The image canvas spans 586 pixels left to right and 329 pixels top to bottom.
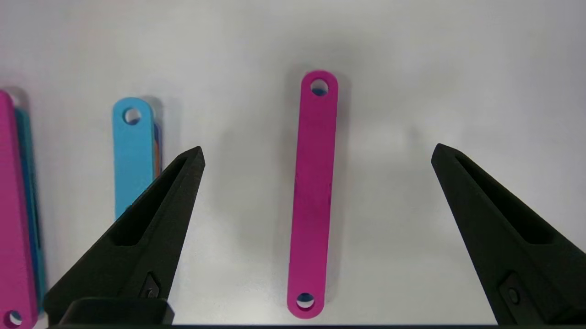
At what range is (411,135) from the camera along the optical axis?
0.165m

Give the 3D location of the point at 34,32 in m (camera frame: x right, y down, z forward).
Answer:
(-0.145, -0.076, 0.165)

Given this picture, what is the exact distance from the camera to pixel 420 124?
0.543ft

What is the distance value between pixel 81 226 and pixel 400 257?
0.580 ft

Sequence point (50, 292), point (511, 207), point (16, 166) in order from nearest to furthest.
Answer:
1. point (50, 292)
2. point (511, 207)
3. point (16, 166)

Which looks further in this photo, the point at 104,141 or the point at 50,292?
the point at 104,141

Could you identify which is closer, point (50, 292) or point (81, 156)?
point (50, 292)

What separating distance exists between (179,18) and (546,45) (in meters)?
0.208

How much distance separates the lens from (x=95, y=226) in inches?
6.43

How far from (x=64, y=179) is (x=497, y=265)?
0.203 meters

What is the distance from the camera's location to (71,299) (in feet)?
0.212

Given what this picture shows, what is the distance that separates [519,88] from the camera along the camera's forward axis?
16.6cm

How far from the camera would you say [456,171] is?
0.108 m

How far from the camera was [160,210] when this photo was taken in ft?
0.296

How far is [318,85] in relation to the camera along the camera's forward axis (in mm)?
160

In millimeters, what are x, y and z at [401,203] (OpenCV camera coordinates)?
(59, 19, 164)

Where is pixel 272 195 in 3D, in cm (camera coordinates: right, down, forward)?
(-1.2, 1.5, 16.4)

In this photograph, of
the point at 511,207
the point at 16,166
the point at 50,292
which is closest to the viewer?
the point at 50,292

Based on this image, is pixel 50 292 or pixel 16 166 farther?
pixel 16 166

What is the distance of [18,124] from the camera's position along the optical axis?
0.526ft

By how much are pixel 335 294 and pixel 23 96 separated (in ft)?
0.672
